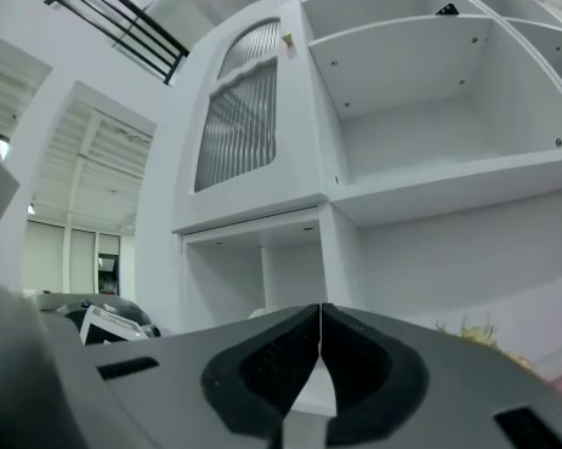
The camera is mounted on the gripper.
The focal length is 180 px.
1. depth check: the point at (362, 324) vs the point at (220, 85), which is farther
The point at (220, 85)
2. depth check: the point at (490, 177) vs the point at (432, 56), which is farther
The point at (432, 56)
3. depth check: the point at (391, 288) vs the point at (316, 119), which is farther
The point at (391, 288)
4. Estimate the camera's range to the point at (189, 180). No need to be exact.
325 mm
